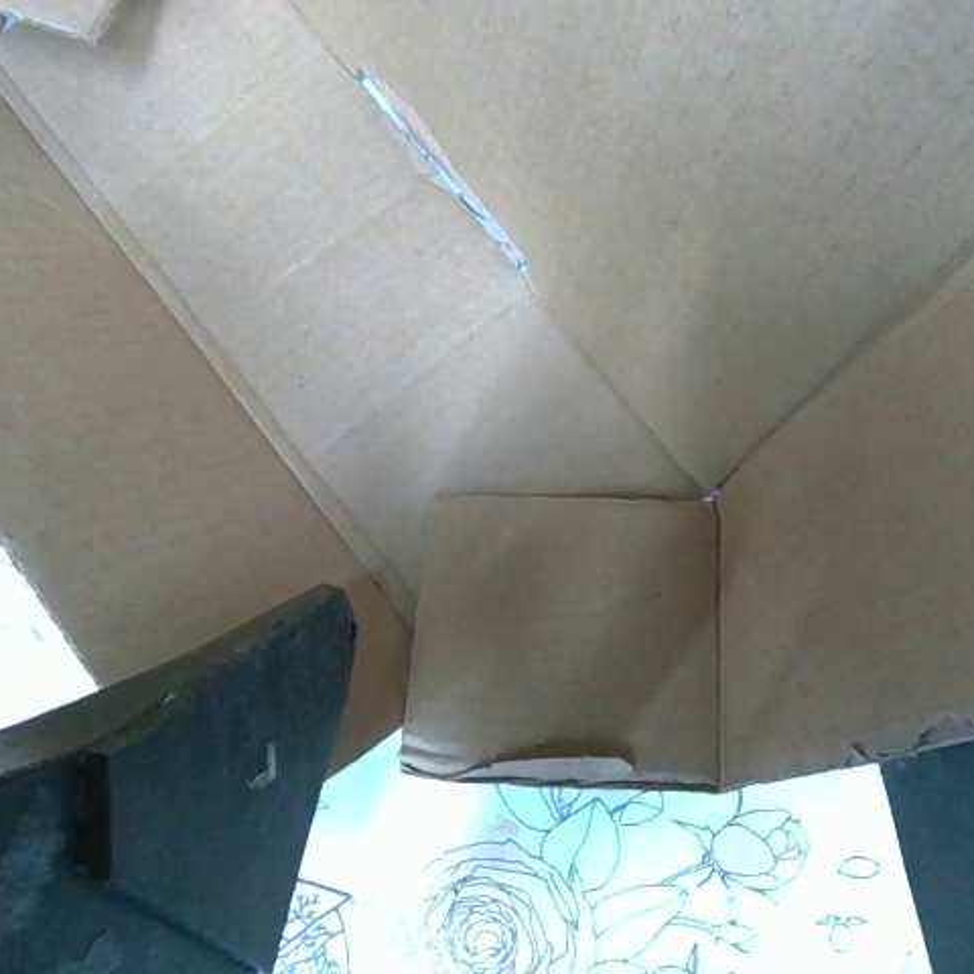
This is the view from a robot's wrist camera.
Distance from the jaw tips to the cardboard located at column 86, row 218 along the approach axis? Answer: Roughly 73 millimeters
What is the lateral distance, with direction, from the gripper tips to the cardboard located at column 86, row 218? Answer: 103 millimeters to the left
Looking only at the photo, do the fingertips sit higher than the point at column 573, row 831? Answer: Yes
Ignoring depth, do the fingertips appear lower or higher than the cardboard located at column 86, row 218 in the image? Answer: Lower
